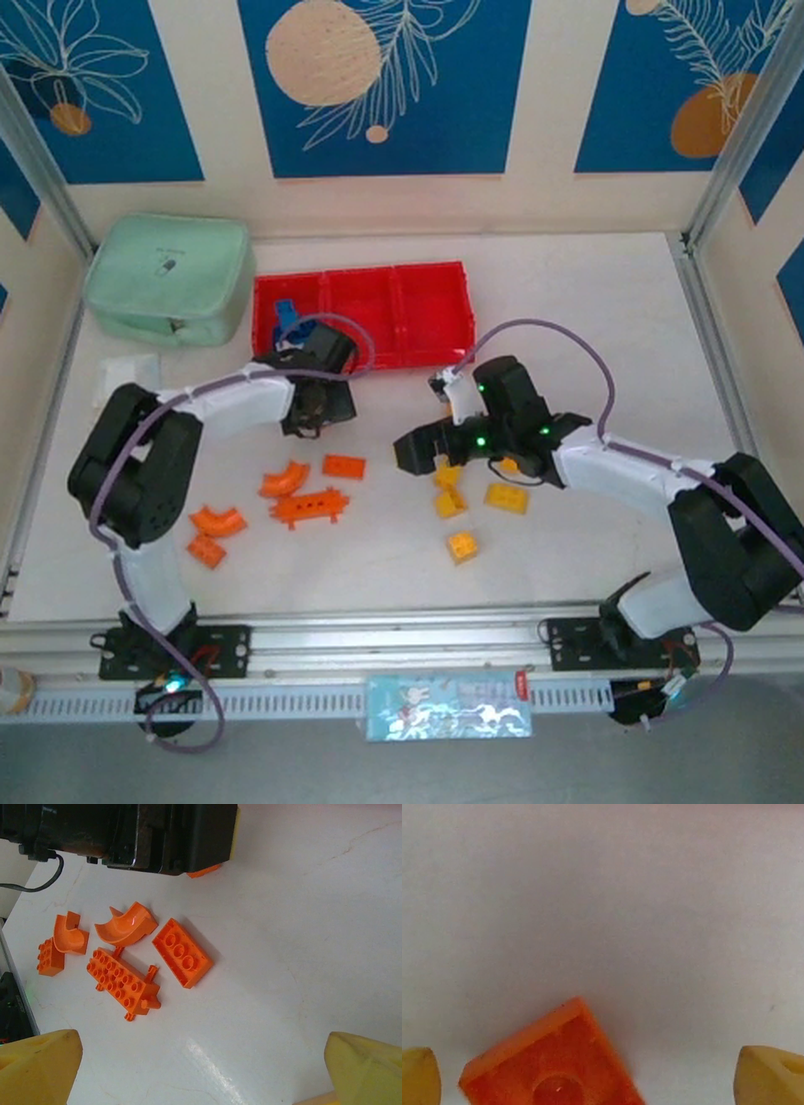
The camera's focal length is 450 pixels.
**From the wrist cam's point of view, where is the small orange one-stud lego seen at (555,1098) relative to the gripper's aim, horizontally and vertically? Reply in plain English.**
The planar move that aligns the end effector with the small orange one-stud lego seen at (555,1098) is 0.7 cm to the left and 1.0 cm down.

